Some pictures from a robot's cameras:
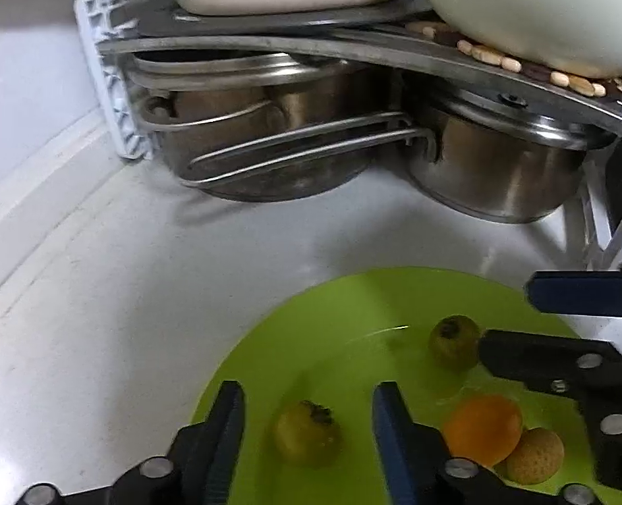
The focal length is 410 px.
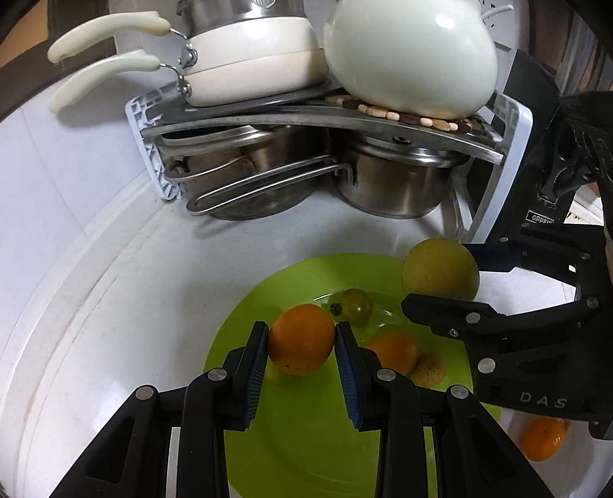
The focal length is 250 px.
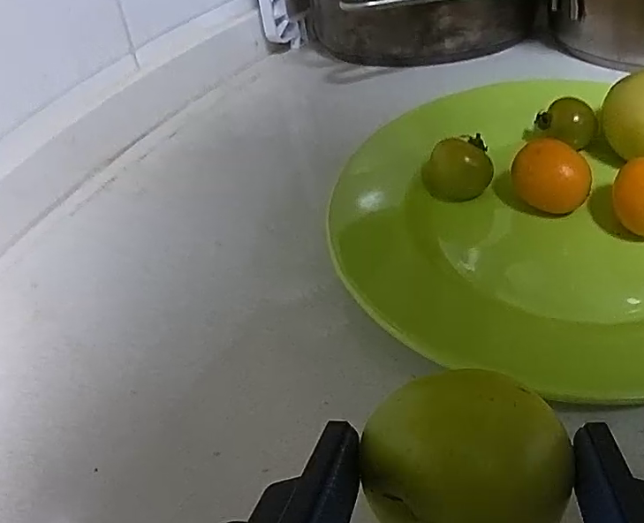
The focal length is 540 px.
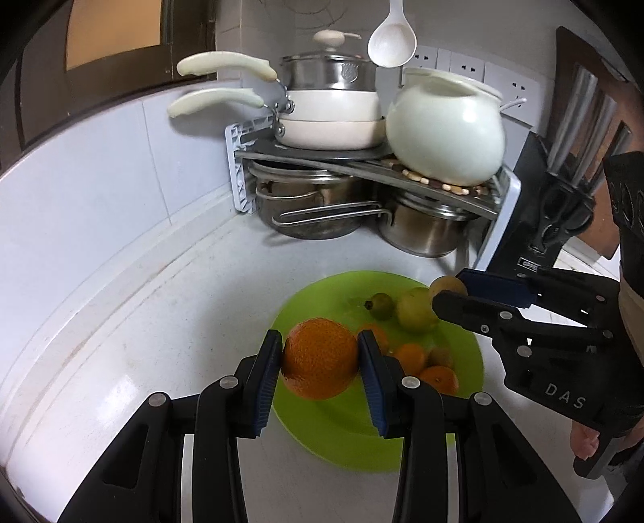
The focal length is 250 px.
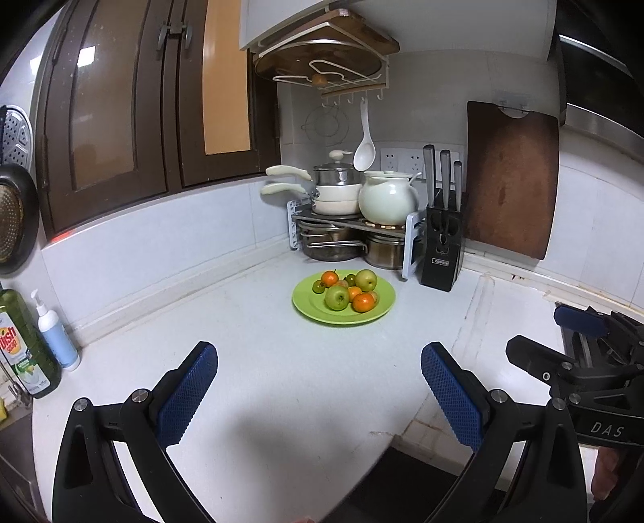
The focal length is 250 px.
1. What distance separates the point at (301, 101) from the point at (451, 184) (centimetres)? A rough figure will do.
53 cm
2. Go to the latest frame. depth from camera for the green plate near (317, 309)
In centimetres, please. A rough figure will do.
50 cm
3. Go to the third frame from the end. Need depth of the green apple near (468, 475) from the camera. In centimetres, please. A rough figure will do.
9 cm
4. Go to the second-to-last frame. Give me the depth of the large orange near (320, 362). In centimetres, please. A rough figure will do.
10 cm
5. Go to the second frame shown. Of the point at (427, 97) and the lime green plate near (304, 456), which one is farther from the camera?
the point at (427, 97)
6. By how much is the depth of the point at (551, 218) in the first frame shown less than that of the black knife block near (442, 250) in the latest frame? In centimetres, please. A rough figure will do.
24 cm
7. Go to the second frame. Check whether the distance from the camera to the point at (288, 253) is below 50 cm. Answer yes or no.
yes
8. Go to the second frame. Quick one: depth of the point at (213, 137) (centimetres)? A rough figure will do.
20 cm
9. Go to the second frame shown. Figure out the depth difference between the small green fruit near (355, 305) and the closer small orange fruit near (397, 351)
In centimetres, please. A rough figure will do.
3 cm
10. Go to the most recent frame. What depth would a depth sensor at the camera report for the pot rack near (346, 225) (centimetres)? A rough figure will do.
64 cm
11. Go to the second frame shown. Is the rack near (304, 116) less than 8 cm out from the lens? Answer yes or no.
no
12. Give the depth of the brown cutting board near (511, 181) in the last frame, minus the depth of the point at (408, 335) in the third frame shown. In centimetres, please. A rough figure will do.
29 cm
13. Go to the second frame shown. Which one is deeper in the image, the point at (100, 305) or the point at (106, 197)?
the point at (106, 197)
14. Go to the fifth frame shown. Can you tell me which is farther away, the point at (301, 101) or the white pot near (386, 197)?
the point at (301, 101)
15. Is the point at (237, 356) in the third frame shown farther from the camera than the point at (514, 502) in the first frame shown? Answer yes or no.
yes
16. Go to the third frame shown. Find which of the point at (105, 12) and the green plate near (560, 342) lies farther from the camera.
the point at (105, 12)
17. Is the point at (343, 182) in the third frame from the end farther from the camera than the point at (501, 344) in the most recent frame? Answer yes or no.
no
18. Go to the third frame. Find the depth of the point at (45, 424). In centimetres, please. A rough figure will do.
21 cm
